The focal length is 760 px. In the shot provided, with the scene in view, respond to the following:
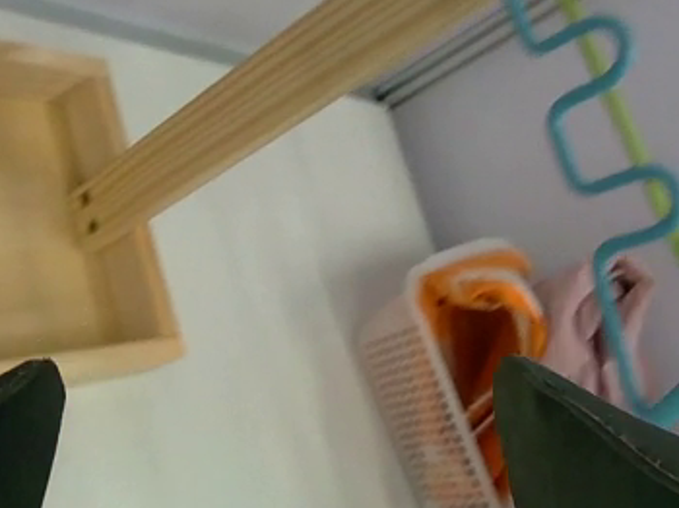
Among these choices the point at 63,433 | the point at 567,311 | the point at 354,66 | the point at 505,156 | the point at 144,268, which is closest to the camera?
the point at 354,66

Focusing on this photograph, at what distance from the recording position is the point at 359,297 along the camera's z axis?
80.1 centimetres

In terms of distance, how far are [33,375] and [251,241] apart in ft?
1.877

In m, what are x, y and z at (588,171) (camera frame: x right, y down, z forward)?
(0.285, -0.094, 0.902)

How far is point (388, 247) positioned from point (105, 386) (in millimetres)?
436

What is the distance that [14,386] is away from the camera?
0.122m

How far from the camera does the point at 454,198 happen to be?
1.002 meters

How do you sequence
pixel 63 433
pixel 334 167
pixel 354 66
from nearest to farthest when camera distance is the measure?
pixel 354 66
pixel 63 433
pixel 334 167

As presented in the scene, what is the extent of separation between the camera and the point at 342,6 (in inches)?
15.49

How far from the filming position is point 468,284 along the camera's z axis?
0.638 m

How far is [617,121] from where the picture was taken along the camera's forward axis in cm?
87.7

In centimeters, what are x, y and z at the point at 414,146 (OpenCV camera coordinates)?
(9.9, -14.4, 103.8)

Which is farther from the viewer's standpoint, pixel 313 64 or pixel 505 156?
pixel 505 156

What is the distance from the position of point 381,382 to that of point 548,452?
0.627m

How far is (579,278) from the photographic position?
27.20 inches

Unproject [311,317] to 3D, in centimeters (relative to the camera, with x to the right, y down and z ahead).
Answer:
(-2.8, 6.1, 72.8)

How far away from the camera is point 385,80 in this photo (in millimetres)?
1036

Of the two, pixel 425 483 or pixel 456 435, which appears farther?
pixel 425 483

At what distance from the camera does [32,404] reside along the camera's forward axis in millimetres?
128

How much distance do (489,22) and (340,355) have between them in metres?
0.473

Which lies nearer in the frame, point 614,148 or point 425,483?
point 425,483

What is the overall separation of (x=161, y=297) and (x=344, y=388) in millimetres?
257

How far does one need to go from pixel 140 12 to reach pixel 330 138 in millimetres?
267
